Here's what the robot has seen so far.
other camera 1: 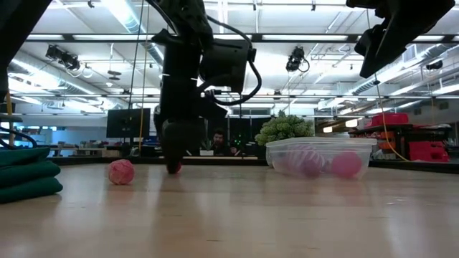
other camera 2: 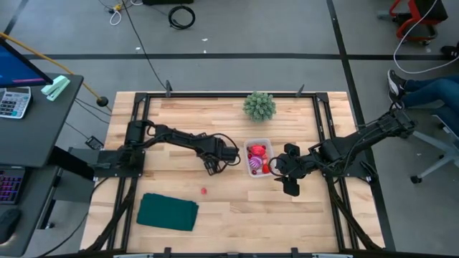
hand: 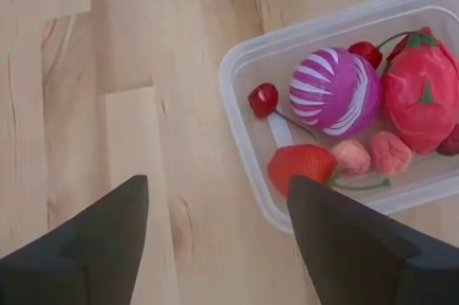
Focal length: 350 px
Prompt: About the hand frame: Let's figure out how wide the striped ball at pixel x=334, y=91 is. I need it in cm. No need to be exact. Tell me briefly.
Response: The striped ball at pixel x=334, y=91: about 6 centimetres.

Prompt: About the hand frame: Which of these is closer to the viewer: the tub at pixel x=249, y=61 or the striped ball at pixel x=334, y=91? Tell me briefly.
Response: The striped ball is closest.

